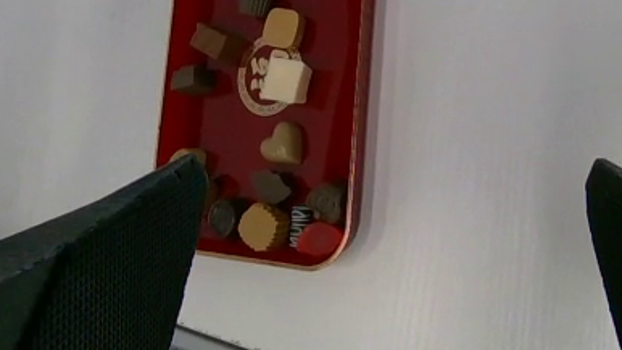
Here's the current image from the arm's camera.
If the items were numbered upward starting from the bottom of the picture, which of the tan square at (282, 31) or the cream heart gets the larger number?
the tan square

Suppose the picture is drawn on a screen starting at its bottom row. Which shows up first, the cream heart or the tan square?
the cream heart

